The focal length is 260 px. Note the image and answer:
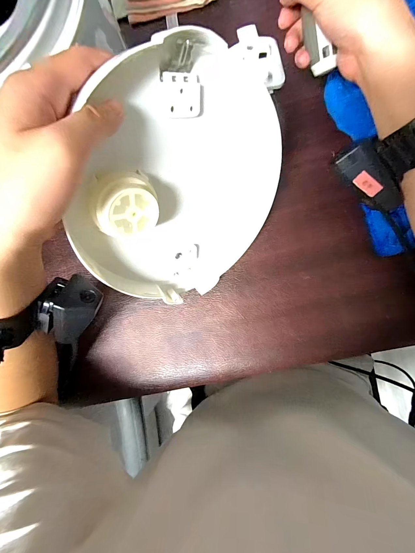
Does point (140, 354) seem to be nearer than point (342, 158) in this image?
No

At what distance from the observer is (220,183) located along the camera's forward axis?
10.14 inches

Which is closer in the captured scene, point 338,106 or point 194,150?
point 194,150

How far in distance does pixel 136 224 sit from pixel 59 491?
0.229 m

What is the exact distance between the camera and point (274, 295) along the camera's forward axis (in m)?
0.307

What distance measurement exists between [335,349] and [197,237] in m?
0.202

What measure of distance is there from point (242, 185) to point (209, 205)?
41 mm

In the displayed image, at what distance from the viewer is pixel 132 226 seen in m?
0.201

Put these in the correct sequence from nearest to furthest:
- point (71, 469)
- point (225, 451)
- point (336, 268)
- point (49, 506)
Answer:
1. point (49, 506)
2. point (71, 469)
3. point (225, 451)
4. point (336, 268)

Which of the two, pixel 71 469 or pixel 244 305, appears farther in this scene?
pixel 244 305

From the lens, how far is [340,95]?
27.6 centimetres

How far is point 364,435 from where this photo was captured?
246mm

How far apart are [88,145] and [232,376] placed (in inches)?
10.74

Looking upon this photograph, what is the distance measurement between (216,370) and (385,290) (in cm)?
21.1

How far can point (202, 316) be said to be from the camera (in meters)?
0.316

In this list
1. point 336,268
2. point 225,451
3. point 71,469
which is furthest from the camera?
point 336,268

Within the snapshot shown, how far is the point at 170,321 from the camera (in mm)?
320

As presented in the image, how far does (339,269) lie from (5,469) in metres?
0.371

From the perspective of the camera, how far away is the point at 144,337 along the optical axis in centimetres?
32.3

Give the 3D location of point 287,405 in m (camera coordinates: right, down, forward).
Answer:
(0.103, 0.165, 0.328)

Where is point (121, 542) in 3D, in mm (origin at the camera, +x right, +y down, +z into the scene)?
(-63, 195, 188)

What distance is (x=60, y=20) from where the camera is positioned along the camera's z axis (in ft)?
0.532

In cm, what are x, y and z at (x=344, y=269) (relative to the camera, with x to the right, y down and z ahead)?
(15.8, -0.8, 29.7)
